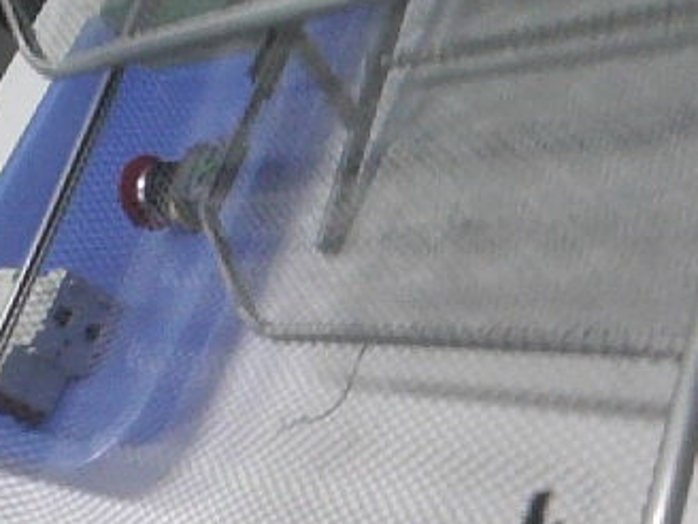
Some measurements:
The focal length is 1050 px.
the button at (167, 192) distance from viewpoint (inches):
20.8
the point at (352, 186) distance from viewpoint (inches):
18.7
the point at (535, 393) distance from viewpoint (inches):
13.9
